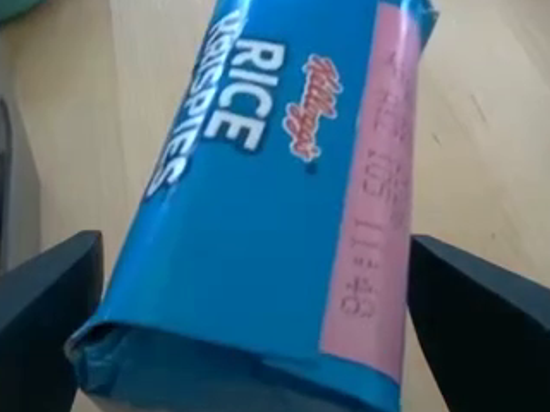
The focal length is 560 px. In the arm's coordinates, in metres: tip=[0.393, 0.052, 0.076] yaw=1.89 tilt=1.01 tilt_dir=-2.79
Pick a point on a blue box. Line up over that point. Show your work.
Blue box: at (238, 345)
Where the gripper would land: (250, 257)
Offset right in the picture ≈ -0.003 m
Offset up in the picture ≈ -0.032 m
Picture right, in the arm's axes = (cos(yaw), sin(yaw)) = (cos(1.89), sin(1.89)) = (-0.314, 0.949)
Picture up, in the arm's axes = (-sin(yaw), cos(yaw)) = (-0.949, -0.314)
Move = offset right × picture right + offset up × picture up = -0.003 × (-0.314, 0.949) + (-0.032) × (-0.949, -0.314) = (0.031, 0.007) m
Goal = tip + move = (0.393, 0.052) + (0.031, 0.007) = (0.424, 0.059) m
Length of the move = √(0.031² + 0.007²) = 0.032 m
Lined up to begin with (within 0.02 m)? 0.032 ≥ 0.02, so no
